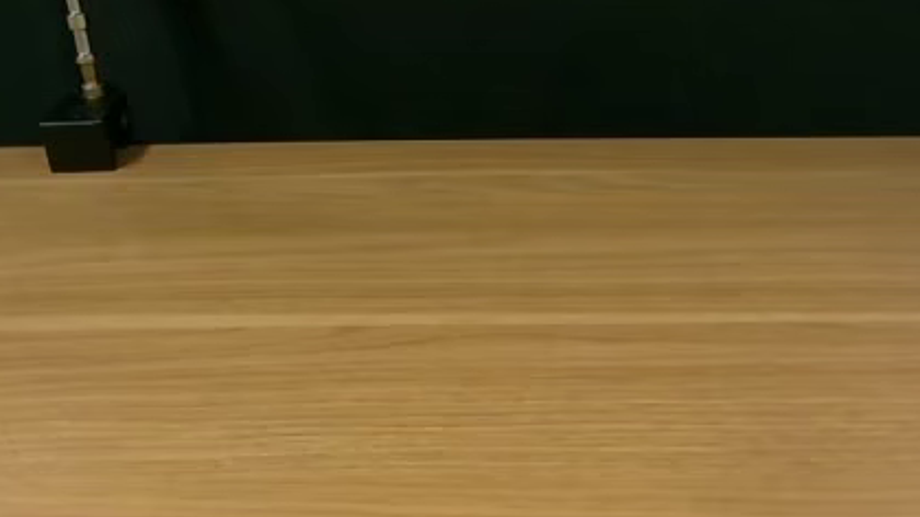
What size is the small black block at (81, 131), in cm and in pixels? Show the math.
Physical span ≈ 6.2 cm
Edge pixels: (42, 137), (128, 125)
Span in the image = √((128 − 42)² + (137 − 125)²) = 87 px
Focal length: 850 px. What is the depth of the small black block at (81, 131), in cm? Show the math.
Depth = focal length × physical span ÷ span in the image = 850 × 6.2 ÷ 87 = 60.6 cm
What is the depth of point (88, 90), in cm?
59.4
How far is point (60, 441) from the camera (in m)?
0.351
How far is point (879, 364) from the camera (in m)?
0.376
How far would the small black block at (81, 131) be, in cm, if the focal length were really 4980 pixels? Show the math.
Depth = focal length × physical span ÷ span in the image = 4980 × 6.2 ÷ 87 = 354.9 cm
